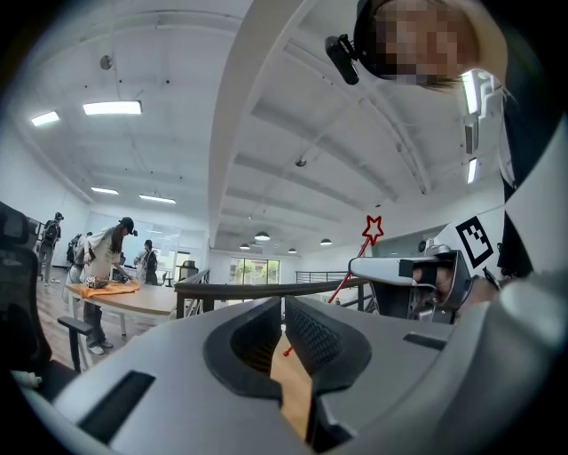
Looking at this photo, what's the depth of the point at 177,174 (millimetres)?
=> 3391 millimetres
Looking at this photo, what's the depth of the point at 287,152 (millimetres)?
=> 2995 millimetres
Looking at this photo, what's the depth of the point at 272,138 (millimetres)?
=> 2603 millimetres
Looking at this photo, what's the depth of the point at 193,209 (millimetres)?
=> 4650 millimetres
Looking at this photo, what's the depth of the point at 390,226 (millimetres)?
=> 4622 millimetres
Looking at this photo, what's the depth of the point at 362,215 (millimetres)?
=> 5690 millimetres
